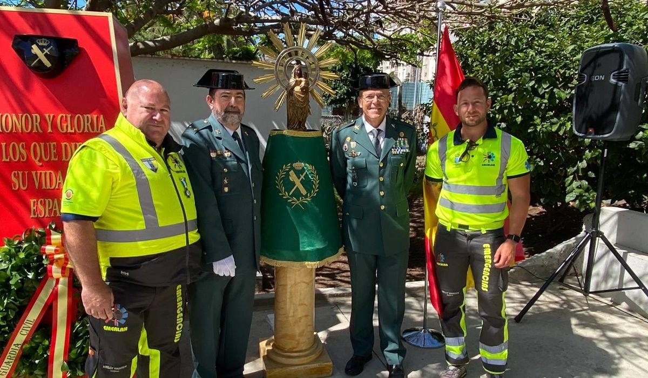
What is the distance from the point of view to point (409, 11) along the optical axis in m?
5.24

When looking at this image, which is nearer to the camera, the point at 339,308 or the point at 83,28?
the point at 83,28

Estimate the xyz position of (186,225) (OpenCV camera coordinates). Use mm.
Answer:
(-721, 193, 2322)

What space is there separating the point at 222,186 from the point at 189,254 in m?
0.45

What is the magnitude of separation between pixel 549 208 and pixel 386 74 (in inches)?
168

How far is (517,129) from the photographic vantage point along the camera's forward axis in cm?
526

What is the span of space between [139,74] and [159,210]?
4.89m

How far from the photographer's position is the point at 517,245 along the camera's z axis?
303 centimetres

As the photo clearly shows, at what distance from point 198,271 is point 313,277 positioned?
903mm

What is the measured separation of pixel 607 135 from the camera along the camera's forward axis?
3.65 metres

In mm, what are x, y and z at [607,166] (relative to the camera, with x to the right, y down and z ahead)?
(3009, -244, 4719)

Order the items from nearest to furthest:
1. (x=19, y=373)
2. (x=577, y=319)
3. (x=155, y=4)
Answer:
(x=19, y=373) → (x=577, y=319) → (x=155, y=4)

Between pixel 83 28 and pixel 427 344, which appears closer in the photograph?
pixel 83 28

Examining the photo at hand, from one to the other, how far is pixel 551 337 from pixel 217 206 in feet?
9.71

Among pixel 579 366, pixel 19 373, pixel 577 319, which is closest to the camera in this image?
pixel 19 373

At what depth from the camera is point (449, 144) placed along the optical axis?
9.80 ft

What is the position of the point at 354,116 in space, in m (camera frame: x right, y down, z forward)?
(1.28, -3.04, 18.61)

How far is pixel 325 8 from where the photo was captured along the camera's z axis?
19.4ft

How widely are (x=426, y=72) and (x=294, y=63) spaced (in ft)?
61.3

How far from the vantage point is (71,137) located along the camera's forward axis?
8.98 ft

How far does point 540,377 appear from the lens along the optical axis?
311 centimetres

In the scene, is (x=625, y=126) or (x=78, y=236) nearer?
(x=78, y=236)

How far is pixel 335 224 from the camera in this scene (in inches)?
118
